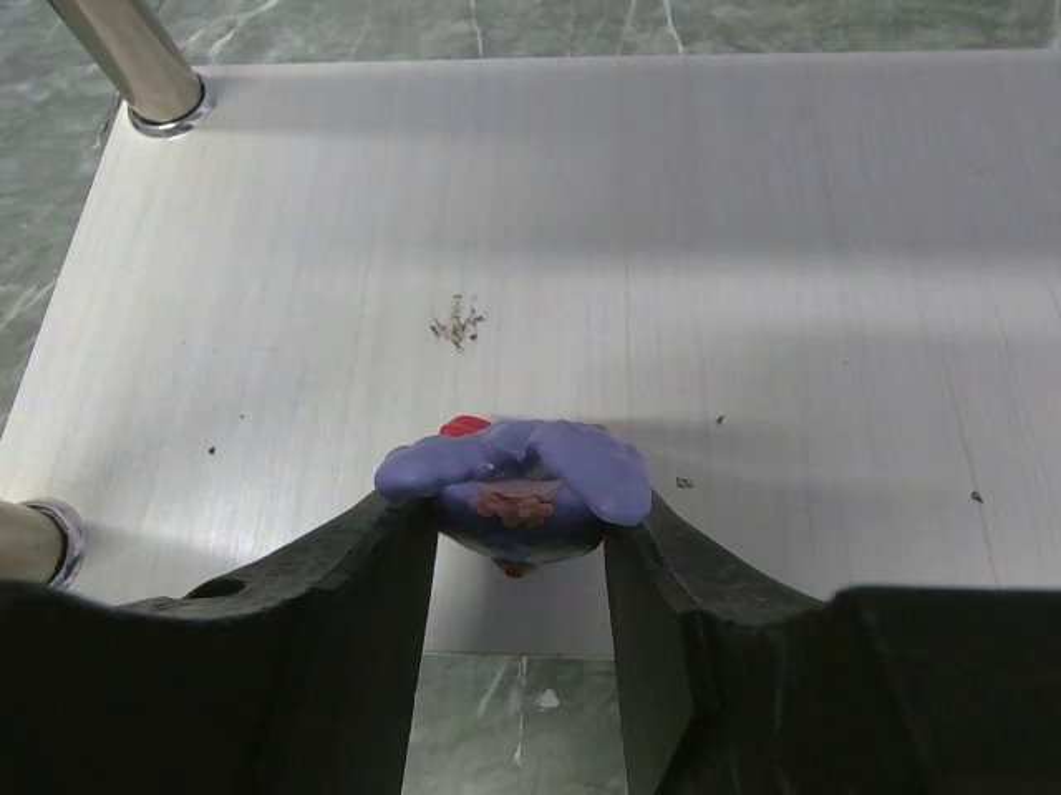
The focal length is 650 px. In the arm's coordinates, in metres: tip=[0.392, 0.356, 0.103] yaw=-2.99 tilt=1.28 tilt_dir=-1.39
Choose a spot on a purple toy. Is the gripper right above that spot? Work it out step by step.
Purple toy: at (528, 492)
Spot straight below the gripper: (520, 474)
Offset right in the image: about 0.005 m
Offset up in the image: about -0.012 m
Image right, in the arm's axes = (cos(yaw), sin(yaw)) = (cos(-2.99), sin(-2.99)) = (-0.989, -0.151)
Image up, in the arm's axes = (-sin(yaw), cos(yaw)) = (0.151, -0.989)
Move = offset right * image right + offset up * image up = 0.005 * (-0.989, -0.151) + (-0.012) * (0.151, -0.989) = (-0.007, 0.011) m
Goal = tip + move = (0.392, 0.356) + (-0.007, 0.011) = (0.385, 0.367) m
Distance to move = sqrt((-0.007)^2 + 0.011^2) = 0.013 m
Lined up (within 0.02 m)? 0.013 < 0.02, so yes
